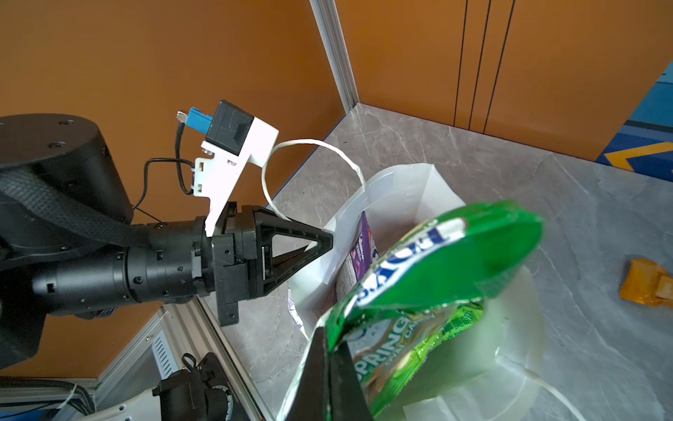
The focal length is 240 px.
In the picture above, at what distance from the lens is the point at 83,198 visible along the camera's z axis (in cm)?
13.3

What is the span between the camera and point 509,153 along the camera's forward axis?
1.682 ft

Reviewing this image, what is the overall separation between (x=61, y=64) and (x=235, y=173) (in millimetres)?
422

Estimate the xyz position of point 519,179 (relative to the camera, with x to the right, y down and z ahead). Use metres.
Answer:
(0.387, -0.046, 0.478)

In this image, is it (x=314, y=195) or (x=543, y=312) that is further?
(x=314, y=195)

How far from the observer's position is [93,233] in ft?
0.451

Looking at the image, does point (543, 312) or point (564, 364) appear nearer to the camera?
point (564, 364)

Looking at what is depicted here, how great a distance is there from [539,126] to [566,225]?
0.200 metres

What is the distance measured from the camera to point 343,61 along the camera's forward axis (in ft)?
2.301

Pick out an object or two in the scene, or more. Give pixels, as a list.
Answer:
- large green crinkly foil packet [436, 262]
- white cord handle [308, 141]

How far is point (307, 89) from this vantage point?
67.5 cm

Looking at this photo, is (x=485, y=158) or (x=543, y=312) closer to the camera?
(x=543, y=312)

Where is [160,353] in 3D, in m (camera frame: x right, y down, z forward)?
(-0.394, 0.329, 0.555)

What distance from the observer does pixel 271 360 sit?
1.525 ft

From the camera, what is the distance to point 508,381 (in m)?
0.184

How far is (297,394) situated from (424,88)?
67.6cm

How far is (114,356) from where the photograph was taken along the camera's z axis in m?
0.586

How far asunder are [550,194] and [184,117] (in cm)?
59.2
